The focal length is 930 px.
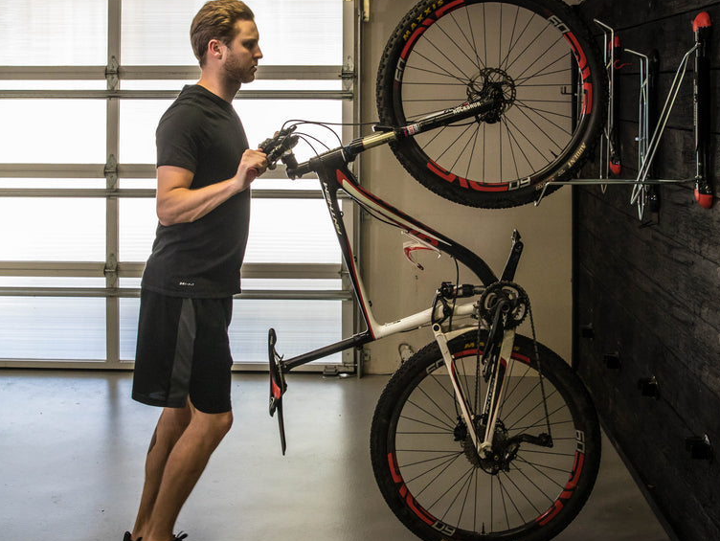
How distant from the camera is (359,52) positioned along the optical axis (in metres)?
4.98

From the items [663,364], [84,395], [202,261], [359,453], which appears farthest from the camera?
[84,395]

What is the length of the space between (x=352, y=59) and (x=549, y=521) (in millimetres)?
2998

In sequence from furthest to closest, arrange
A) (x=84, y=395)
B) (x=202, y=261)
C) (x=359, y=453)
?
1. (x=84, y=395)
2. (x=359, y=453)
3. (x=202, y=261)

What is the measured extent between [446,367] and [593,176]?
213cm

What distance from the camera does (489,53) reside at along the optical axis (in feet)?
16.4

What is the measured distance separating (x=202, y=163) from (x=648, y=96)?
5.26 feet

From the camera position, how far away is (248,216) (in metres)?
2.66

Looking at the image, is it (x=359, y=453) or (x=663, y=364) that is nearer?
(x=663, y=364)

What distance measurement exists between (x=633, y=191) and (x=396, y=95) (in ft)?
4.03

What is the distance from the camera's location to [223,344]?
103 inches

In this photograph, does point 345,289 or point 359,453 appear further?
point 345,289

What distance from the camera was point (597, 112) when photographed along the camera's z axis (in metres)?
2.55

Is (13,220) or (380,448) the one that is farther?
(13,220)

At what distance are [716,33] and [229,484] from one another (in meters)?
2.26

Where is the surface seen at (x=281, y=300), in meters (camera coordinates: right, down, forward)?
(-0.44, 0.17, 5.16)

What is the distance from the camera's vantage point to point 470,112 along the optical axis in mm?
2466

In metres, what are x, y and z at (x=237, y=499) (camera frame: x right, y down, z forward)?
(-0.44, 0.83, 3.35)

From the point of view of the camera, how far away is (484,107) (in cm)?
248

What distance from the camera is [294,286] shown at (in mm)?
5159

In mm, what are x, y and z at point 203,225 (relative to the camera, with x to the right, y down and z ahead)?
(-434, -125, 2544)

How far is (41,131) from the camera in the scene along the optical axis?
16.7 ft

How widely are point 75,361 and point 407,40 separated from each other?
3341 millimetres
